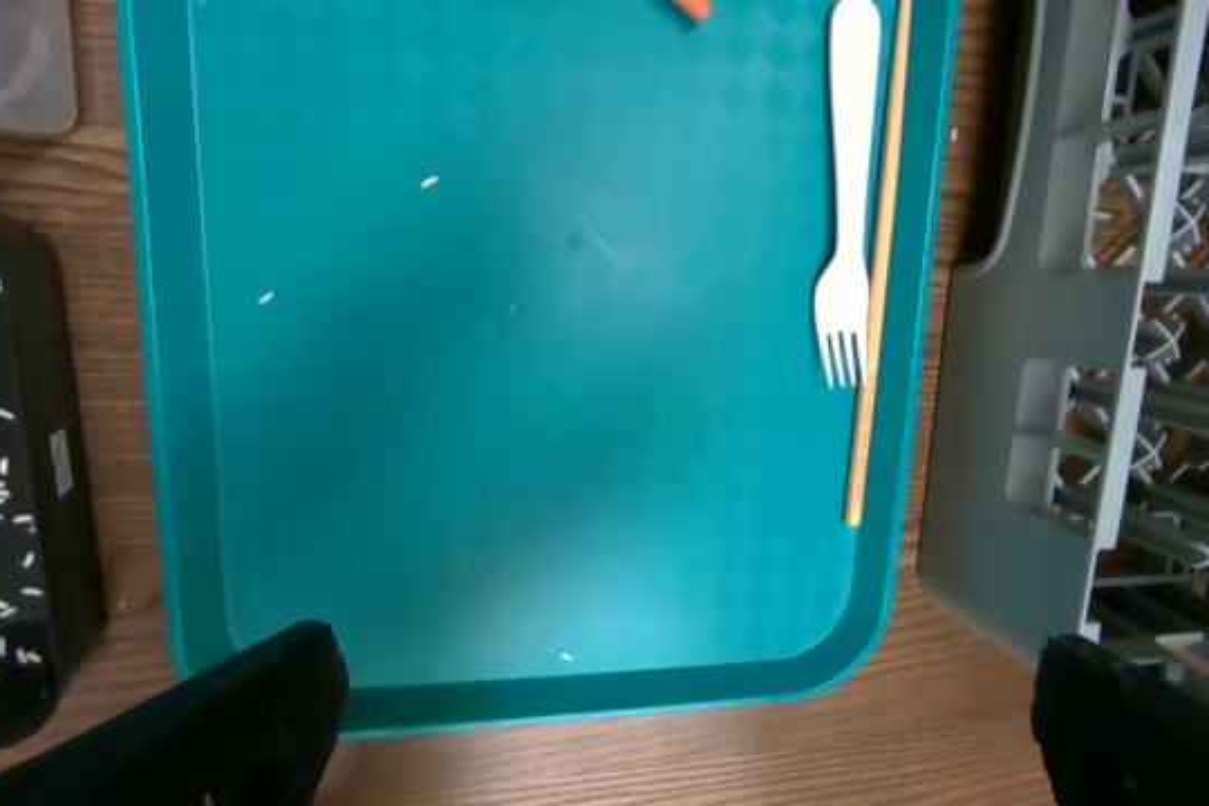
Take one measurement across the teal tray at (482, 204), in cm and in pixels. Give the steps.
Physical span ≈ 30.2 cm
Opposite edges: (146, 368), (919, 368)
Span in pixels = 919 - 146 = 773 px
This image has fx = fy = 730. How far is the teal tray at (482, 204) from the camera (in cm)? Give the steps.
Depth = focal length * physical span / span in pixels = 730 * 30.2 / 773 = 28.5 cm
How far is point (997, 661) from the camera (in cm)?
38.7
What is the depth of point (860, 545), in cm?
34.6
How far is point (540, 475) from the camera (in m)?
0.308
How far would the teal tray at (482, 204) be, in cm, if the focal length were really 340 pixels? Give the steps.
Depth = focal length * physical span / span in pixels = 340 * 30.2 / 773 = 13.3 cm
